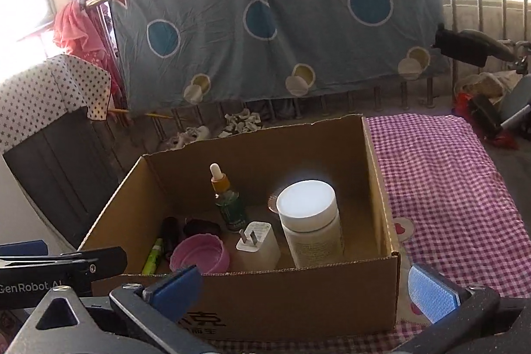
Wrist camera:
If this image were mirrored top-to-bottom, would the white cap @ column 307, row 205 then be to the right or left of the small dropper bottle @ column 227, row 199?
right

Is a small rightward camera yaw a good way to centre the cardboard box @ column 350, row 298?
yes

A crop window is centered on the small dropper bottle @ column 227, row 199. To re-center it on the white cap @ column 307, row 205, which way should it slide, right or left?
right

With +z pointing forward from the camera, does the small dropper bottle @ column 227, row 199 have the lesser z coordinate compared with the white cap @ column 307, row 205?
no

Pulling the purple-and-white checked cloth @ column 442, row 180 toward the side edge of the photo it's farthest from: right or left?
left

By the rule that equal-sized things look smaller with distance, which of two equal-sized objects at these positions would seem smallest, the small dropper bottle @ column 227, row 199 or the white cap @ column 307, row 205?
the small dropper bottle

